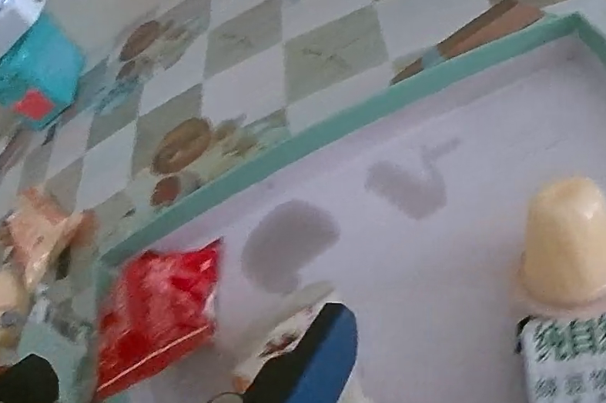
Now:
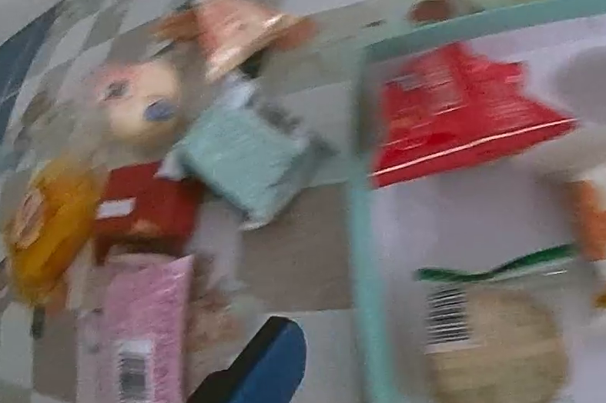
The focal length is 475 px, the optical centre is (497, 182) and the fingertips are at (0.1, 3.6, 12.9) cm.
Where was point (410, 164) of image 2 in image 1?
[114, 381]
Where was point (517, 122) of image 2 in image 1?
[167, 337]
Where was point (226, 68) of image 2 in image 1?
[37, 279]
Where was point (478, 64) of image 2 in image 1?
[150, 278]
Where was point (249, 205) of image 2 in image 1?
out of view
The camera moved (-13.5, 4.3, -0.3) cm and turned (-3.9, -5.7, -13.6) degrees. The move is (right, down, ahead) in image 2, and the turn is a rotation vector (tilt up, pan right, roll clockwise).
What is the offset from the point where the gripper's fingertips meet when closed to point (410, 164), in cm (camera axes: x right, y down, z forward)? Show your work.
Same point in image 1: (114, 381)
Lens distortion: too large to triangulate
Depth ≈ 16.5 cm
Right of the camera = (x - centre x) * depth / focal length = (410 - 497) * 16.5 / 475 = -3.0 cm
Down from the camera = (y - centre y) * depth / focal length = (164 - 182) * 16.5 / 475 = -0.6 cm
Offset = (right, down, depth) - fingertips = (-3.0, -0.6, 16.5) - (0.1, 3.6, 12.9) = (-3.1, -4.2, 3.6) cm
Is that point where the fingertips would close? no
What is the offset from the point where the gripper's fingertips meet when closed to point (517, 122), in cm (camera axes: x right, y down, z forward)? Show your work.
Same point in image 1: (167, 337)
Lens distortion: too large to triangulate
Depth ≈ 16.9 cm
Right of the camera = (x - centre x) * depth / focal length = (517 - 497) * 16.9 / 475 = 0.7 cm
Down from the camera = (y - centre y) * depth / focal length = (122 - 182) * 16.9 / 475 = -2.1 cm
Offset = (right, down, depth) - fingertips = (0.7, -2.1, 16.9) - (0.1, 3.6, 12.9) = (0.6, -5.7, 4.0) cm
Is that point where the fingertips would close? no
